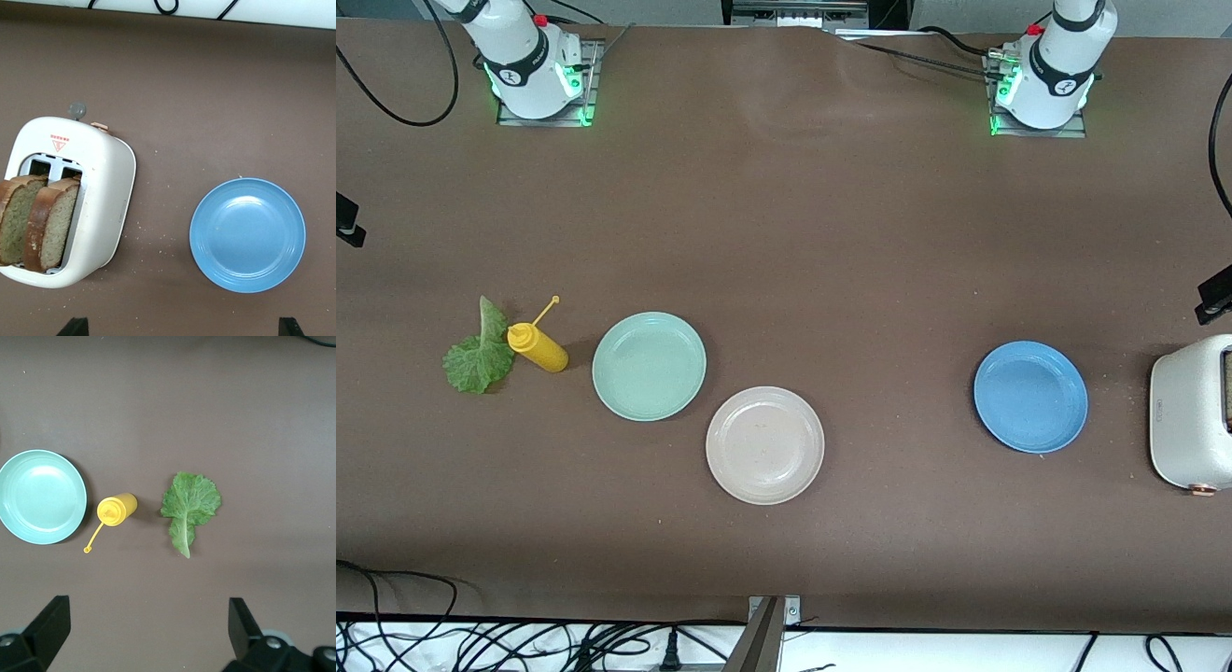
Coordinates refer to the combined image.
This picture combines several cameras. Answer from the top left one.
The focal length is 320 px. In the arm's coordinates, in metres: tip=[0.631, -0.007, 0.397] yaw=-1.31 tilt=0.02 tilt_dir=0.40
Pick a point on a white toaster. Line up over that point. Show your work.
White toaster: pixel (107, 187)
Going straight down, the gripper lands at: (200, 224)
Error right in the image ~ -0.118 m
Error up in the image ~ 0.069 m
Image right, in the arm's axes = (cos(yaw), sin(yaw)) = (cos(-1.31), sin(-1.31)) = (0.258, -0.966)
Image up, in the arm's axes = (-sin(yaw), cos(yaw)) = (0.966, 0.258)
Move = error right * image right + error up * image up = -0.118 * (0.258, -0.966) + 0.069 * (0.966, 0.258) = (0.036, 0.132) m
New position = tip + move = (0.631, -0.007) + (0.036, 0.132) = (0.667, 0.125) m
Length of the move = sqrt(0.036**2 + 0.132**2) = 0.137 m
Lined up before the move (within 0.02 m)? 0.137 >= 0.02, so no
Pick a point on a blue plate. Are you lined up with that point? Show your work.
Blue plate: pixel (248, 235)
Going straight down, the gripper lands at: (200, 224)
Error right in the image ~ 0.082 m
Error up in the image ~ -0.022 m
Image right, in the arm's axes = (cos(yaw), sin(yaw)) = (cos(-1.31), sin(-1.31)) = (0.258, -0.966)
Image up, in the arm's axes = (-sin(yaw), cos(yaw)) = (0.966, 0.258)
Move = error right * image right + error up * image up = 0.082 * (0.258, -0.966) + (-0.022) * (0.966, 0.258) = (0.000, -0.085) m
New position = tip + move = (0.631, -0.007) + (0.000, -0.085) = (0.631, -0.092) m
Length of the move = sqrt(0.000**2 + (-0.085)**2) = 0.085 m
Lined up (within 0.02 m)? 0.085 >= 0.02, so no
